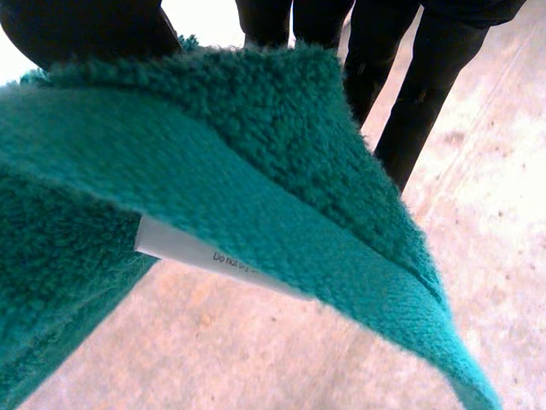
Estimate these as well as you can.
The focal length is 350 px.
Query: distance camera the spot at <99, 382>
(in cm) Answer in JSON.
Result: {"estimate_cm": 69.7}
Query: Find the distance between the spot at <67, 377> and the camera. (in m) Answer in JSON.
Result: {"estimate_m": 0.727}
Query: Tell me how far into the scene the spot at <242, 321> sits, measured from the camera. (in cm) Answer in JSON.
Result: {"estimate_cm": 68.2}
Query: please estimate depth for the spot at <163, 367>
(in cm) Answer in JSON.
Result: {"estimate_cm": 67.5}
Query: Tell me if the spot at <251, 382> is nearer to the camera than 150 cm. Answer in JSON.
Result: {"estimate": true}
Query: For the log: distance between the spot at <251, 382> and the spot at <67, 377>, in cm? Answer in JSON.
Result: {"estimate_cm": 41.4}
